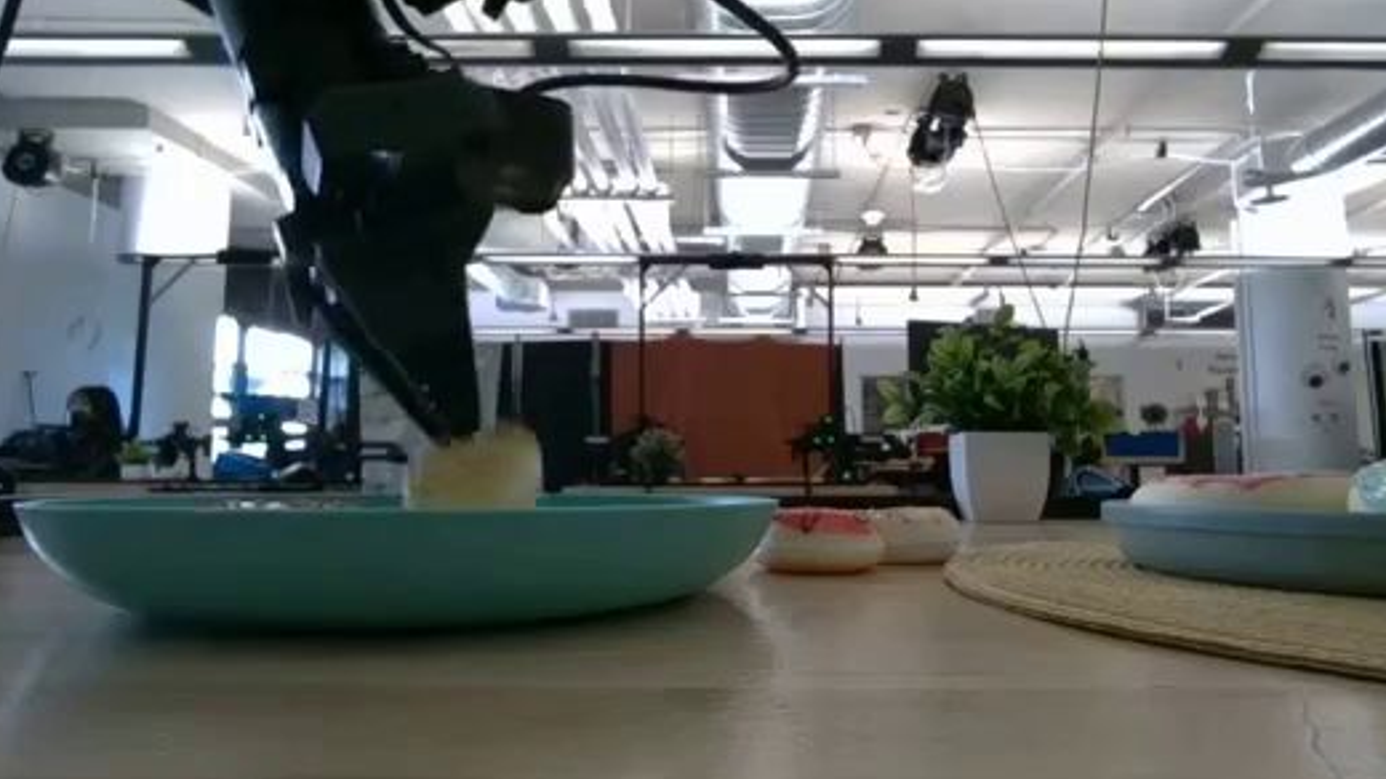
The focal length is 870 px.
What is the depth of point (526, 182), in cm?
36.5
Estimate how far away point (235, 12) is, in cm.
31.2
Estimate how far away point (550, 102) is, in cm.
34.7
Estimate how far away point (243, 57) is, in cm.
30.0
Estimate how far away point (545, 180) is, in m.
0.36
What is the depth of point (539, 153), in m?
0.34
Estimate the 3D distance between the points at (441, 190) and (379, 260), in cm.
3.2
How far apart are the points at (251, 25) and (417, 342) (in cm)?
12.9
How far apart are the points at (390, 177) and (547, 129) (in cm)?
7.8
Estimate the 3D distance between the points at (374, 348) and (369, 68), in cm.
12.1
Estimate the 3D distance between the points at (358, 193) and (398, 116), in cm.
6.4
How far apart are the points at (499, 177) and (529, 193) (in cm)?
1.8
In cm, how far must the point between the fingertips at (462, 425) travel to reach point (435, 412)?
1.6
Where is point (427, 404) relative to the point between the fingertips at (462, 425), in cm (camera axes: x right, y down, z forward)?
-1.6, -0.8, 0.8
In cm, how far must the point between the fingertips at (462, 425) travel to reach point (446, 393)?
2.2
